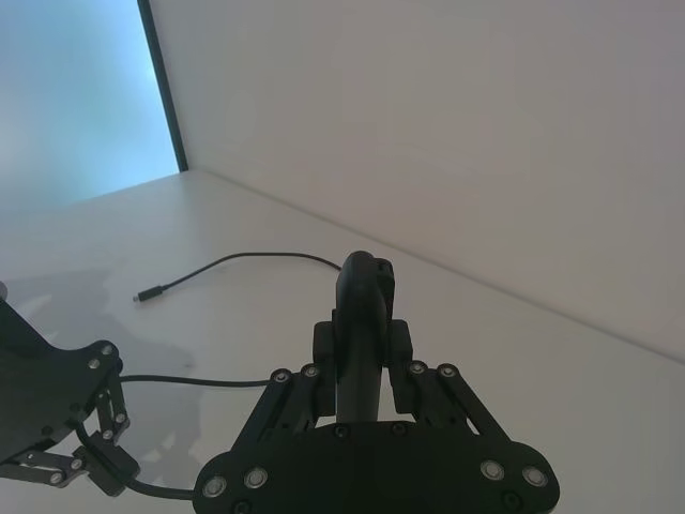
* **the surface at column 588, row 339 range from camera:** 44.9 cm
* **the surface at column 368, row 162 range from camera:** 62.5 cm
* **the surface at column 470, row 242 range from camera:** 55.8 cm
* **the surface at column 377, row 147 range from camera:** 60.1 cm
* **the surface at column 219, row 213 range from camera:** 75.8 cm
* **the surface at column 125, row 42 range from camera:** 86.8 cm
